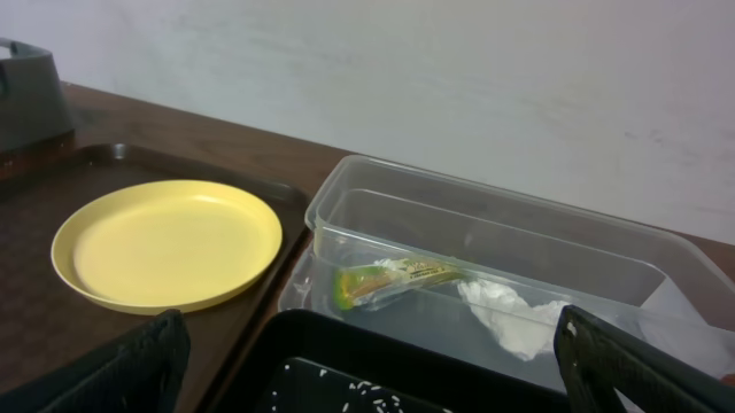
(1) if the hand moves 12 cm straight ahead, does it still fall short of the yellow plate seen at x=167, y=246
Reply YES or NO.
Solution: YES
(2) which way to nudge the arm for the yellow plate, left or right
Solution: Left.
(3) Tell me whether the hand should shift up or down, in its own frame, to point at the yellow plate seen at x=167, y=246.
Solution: Down.
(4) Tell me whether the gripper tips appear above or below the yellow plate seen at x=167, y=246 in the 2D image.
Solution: Below.
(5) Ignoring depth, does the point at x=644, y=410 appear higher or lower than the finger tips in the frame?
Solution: Lower.
